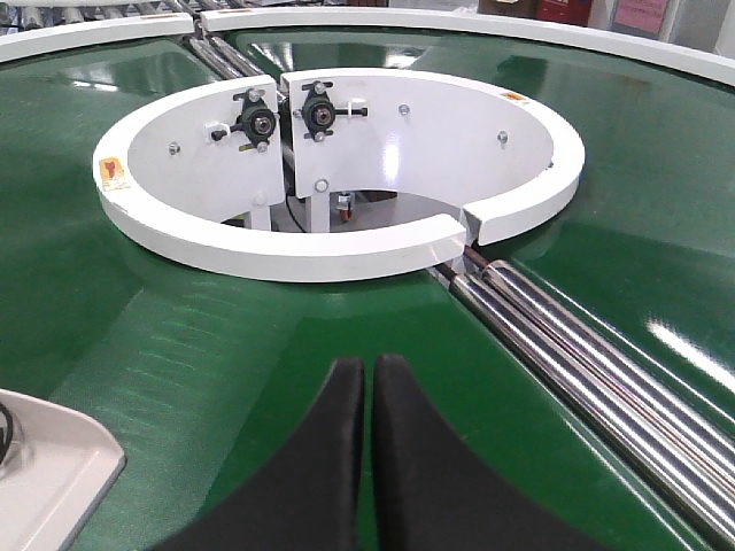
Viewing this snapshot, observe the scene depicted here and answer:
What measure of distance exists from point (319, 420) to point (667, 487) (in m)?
0.38

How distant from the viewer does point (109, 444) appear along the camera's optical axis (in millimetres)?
386

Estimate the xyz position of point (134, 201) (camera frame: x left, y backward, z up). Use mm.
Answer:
(246, -606, 60)

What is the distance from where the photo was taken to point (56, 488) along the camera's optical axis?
369mm

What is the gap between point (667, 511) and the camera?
367 millimetres

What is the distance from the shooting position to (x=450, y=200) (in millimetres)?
1056

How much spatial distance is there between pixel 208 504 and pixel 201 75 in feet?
3.06

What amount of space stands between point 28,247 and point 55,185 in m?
0.14

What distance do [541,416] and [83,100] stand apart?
905 mm

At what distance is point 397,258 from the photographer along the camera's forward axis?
0.55 meters

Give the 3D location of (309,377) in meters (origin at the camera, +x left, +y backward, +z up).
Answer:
(0.046, -0.455, -0.095)

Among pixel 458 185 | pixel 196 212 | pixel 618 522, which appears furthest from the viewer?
pixel 458 185

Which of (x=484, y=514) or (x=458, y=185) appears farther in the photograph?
(x=458, y=185)

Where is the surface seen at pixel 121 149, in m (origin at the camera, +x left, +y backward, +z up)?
(0.306, -0.713, 0.135)

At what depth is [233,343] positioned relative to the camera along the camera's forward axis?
0.48 meters

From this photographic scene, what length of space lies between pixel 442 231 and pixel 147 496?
34.5 cm

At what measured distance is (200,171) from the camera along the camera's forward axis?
911mm

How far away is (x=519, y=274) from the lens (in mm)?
583

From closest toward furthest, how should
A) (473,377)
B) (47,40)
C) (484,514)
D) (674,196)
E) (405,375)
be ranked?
1. (484,514)
2. (405,375)
3. (473,377)
4. (674,196)
5. (47,40)

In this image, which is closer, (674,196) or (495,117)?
(674,196)

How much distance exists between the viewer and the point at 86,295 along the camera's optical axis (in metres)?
0.54

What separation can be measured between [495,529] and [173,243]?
0.54 m

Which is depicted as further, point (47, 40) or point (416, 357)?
point (47, 40)
